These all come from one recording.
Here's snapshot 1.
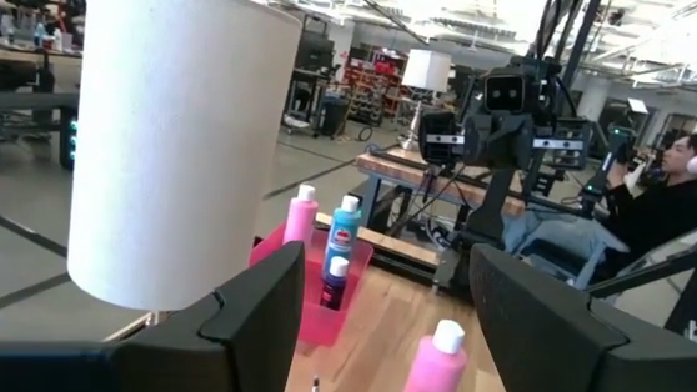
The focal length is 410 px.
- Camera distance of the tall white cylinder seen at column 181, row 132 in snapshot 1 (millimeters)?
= 284
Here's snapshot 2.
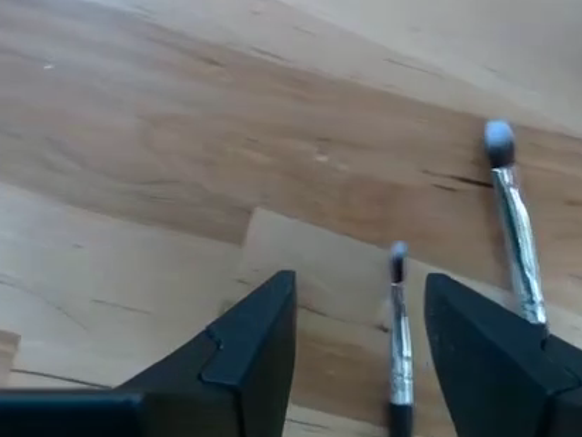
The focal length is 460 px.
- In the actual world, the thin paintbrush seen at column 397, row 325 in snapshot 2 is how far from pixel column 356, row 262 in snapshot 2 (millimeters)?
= 20
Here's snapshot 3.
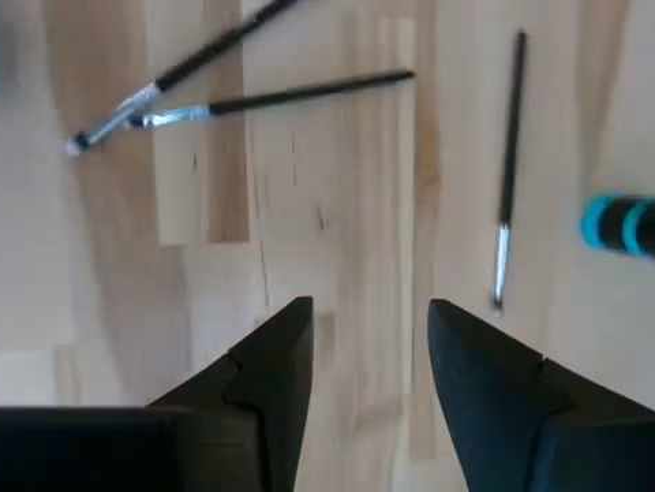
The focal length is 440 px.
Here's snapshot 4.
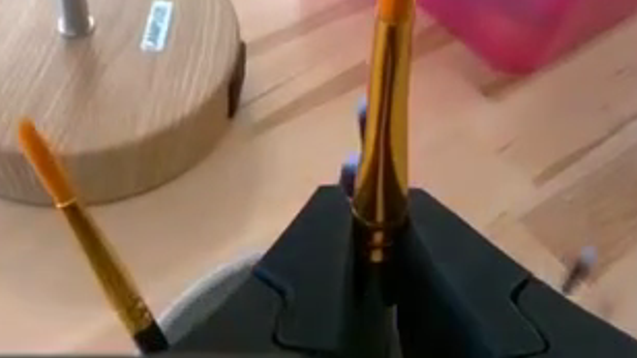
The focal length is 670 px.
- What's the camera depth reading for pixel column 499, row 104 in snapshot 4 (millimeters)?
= 333
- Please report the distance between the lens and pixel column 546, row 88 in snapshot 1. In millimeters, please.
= 489
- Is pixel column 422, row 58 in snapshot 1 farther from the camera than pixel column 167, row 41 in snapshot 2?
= yes
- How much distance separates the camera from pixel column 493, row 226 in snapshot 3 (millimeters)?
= 250
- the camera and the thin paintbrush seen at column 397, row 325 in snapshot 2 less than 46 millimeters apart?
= no
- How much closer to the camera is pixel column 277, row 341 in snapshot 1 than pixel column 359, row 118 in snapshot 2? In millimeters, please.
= 21
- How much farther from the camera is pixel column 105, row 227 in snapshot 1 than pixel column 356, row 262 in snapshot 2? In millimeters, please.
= 188
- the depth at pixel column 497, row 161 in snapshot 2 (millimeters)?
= 107
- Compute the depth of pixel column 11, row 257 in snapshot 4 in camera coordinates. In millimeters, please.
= 246
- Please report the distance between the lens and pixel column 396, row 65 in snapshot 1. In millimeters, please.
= 5306
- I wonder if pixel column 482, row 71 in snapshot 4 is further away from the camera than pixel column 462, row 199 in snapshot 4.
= yes
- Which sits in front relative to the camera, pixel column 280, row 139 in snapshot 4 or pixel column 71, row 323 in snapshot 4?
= pixel column 71, row 323 in snapshot 4
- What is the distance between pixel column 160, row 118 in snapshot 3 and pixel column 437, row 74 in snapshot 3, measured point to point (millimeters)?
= 143
